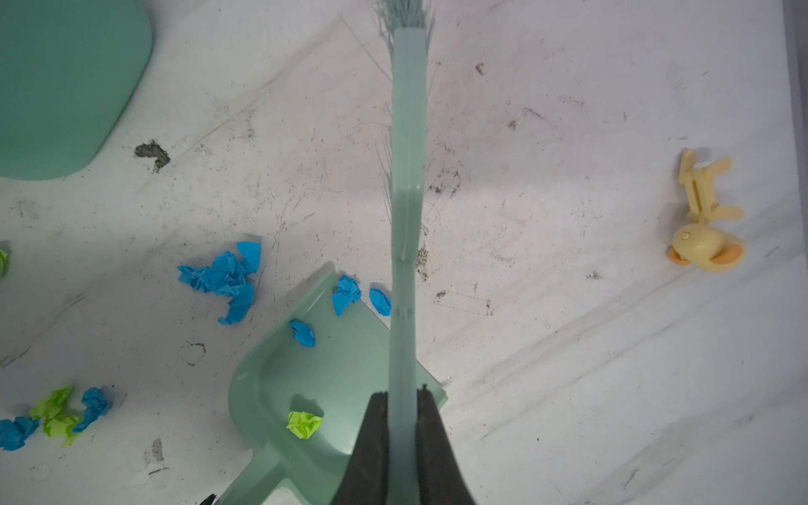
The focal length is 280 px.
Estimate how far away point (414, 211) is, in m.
0.089
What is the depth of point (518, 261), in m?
0.253
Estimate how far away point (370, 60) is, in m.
0.256
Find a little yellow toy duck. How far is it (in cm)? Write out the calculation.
Pixel: (703, 246)
Edge pixels: (703, 270), (719, 159)
Size in the image = √((719 − 703)² + (270 − 159)²) = 112 px
Physical size ≈ 8.7 cm
Depth = focal length × physical size ÷ size in the image = 280 × 8.7 ÷ 112 = 21.8 cm
